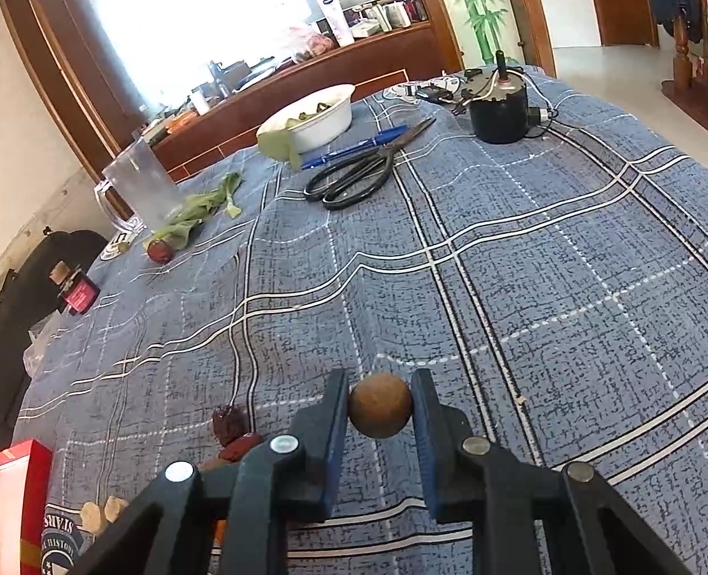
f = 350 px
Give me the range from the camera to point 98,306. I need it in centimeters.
The range from the camera to point 98,306 is 42.0 centimeters.

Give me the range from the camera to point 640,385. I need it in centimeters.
The range from the camera to point 640,385 is 10.9 centimeters.

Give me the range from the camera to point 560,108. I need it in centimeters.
The range from the camera to point 560,108 is 26.2 centimeters.

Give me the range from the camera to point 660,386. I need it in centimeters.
The range from the camera to point 660,386 is 10.3 centimeters.

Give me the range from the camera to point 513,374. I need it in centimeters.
The range from the camera to point 513,374 is 14.4 centimeters.

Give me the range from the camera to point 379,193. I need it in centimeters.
The range from the camera to point 379,193 is 29.6 centimeters.

